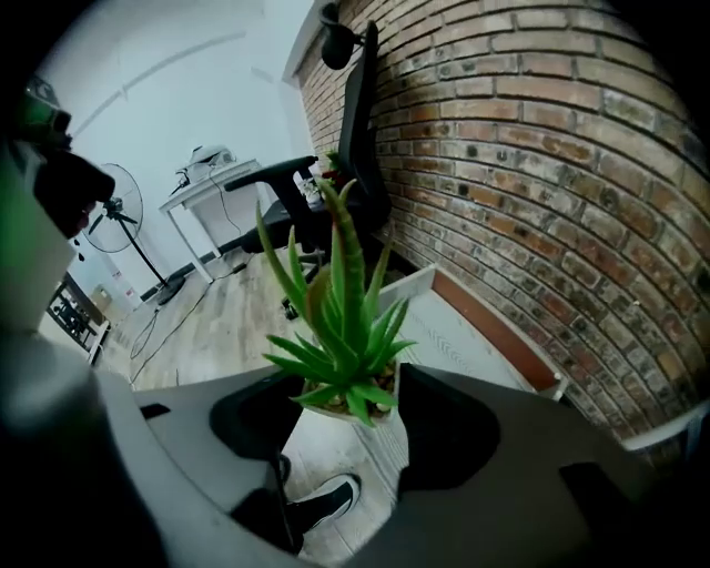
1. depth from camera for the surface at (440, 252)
63.9 cm from the camera.
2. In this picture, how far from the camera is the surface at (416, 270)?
It's 83.4 cm away.
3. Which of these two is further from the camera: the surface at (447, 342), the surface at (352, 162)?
I think the surface at (352, 162).
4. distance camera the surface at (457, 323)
Roughly 30.2 cm from the viewpoint.
